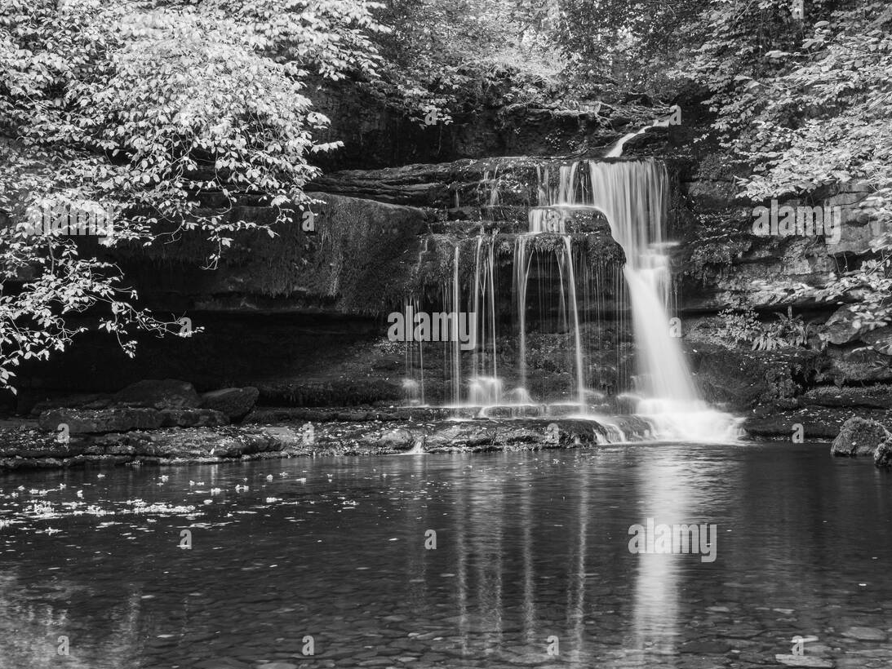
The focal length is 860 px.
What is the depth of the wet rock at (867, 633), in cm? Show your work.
Edge pixels: (841, 632), (886, 635)
Real size ≈ 24.1 cm
Apparent size = sqrt((886 - 841)^2 + (635 - 632)^2) = 45 px
Depth = focal length * real size / apparent size = 860 * 24.1 / 45 = 460.6 cm
